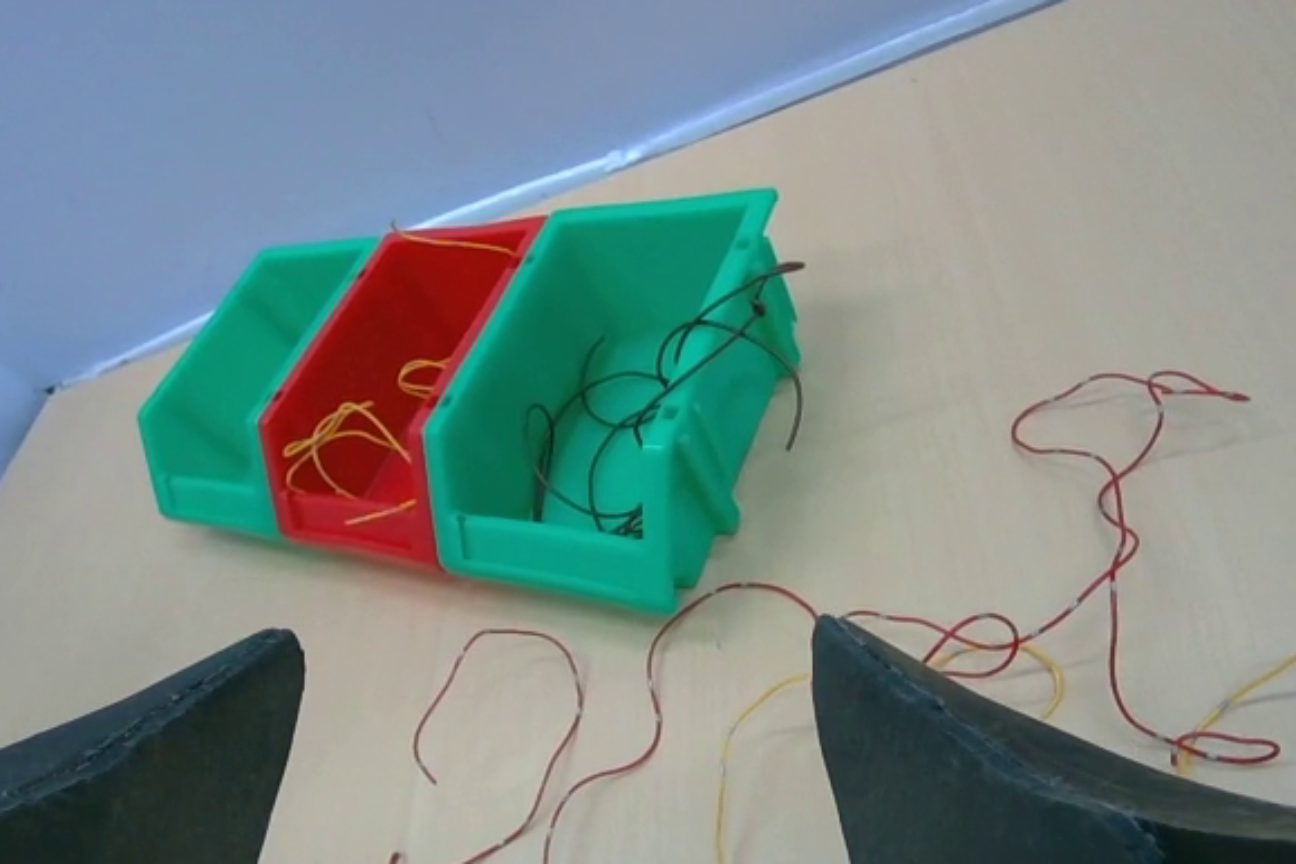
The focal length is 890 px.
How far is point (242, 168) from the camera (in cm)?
65.0
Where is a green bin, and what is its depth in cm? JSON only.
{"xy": [200, 437], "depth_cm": 54.3}
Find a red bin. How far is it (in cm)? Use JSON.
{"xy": [383, 325], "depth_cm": 49.8}
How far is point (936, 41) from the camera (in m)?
0.525
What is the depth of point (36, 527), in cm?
67.5
